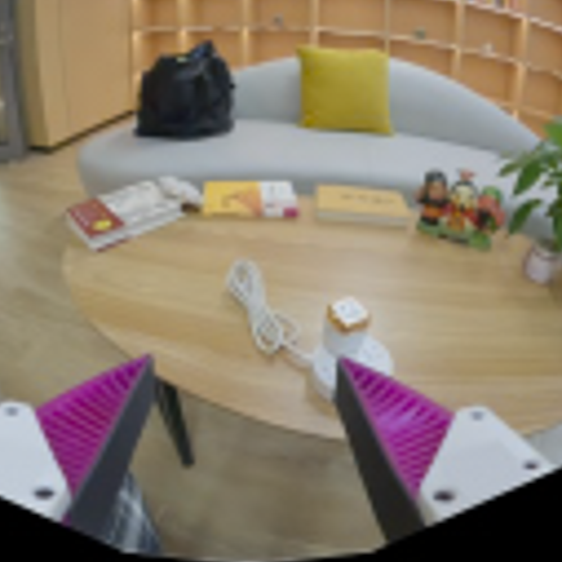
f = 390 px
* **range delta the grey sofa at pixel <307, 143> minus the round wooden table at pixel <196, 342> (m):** 0.83
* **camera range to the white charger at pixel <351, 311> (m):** 0.45
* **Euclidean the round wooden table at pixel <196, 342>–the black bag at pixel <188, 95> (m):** 1.04
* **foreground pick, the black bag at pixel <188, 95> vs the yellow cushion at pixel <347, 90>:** black bag
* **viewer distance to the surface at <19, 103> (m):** 1.93
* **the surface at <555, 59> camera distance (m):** 2.19
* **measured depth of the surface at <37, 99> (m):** 1.94
